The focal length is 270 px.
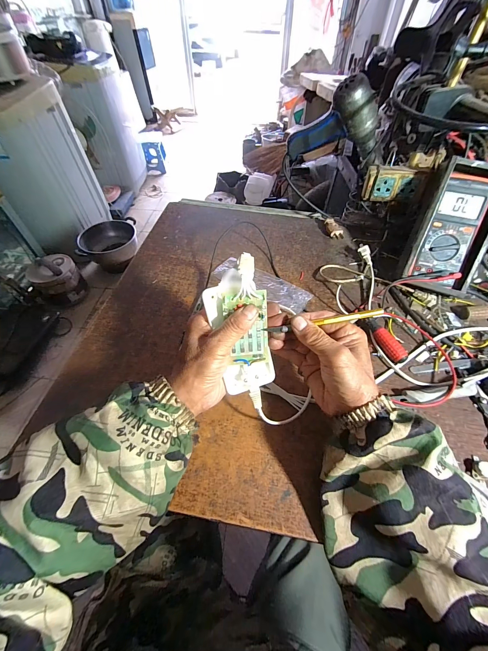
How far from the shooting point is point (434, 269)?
47.1 centimetres

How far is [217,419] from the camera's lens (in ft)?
1.145

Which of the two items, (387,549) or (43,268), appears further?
(43,268)

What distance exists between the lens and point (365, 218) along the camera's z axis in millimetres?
598

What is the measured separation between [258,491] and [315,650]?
0.349 meters

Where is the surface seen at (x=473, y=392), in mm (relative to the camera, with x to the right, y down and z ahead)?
(312, 91, 367)

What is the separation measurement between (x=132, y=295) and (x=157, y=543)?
18.10 inches

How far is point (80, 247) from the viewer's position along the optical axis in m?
1.544

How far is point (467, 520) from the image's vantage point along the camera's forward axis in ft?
0.758

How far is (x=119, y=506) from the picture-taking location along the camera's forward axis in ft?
0.791

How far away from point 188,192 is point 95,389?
94.36 inches

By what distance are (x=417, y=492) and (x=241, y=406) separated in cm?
20.1

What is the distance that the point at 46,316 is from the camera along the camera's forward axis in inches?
49.68

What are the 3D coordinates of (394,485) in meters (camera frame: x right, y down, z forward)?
(0.136, 0.145, 0.245)

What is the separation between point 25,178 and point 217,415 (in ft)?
5.153

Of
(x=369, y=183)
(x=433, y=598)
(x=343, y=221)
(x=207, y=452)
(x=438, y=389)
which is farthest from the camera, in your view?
(x=343, y=221)

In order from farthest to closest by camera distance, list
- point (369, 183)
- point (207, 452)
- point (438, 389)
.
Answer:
1. point (369, 183)
2. point (438, 389)
3. point (207, 452)

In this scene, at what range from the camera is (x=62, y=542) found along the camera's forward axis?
233 millimetres

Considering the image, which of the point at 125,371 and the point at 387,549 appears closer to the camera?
the point at 387,549

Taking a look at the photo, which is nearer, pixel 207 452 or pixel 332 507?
pixel 332 507

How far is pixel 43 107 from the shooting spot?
1.251m

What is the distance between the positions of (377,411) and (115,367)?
0.339 meters

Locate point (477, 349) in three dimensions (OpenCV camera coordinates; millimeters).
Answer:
(368, 38, 425)
